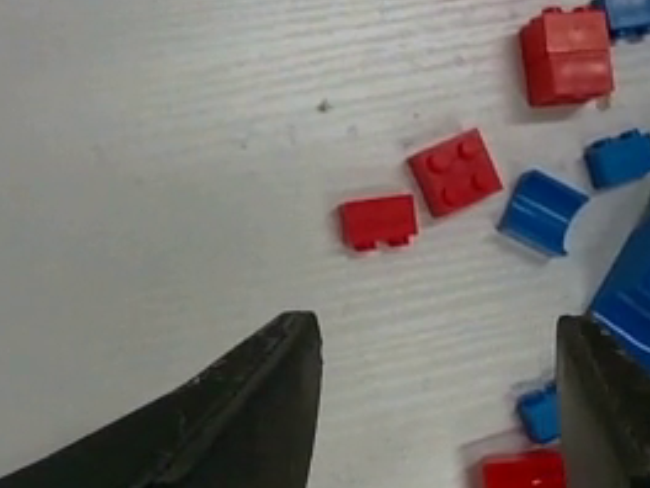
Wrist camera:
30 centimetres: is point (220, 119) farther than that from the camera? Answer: No
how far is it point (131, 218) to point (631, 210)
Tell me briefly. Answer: Just about 11.8 centimetres.
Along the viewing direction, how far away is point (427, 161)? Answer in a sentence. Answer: I'd say 21.7 centimetres.
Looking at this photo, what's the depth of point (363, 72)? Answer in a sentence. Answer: The camera is 22.5 centimetres from point (363, 72).
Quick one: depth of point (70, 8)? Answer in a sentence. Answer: That's 21.6 centimetres.
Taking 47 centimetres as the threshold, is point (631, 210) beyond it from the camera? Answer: No
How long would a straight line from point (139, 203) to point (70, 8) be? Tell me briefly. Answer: Estimated: 4.4 centimetres.
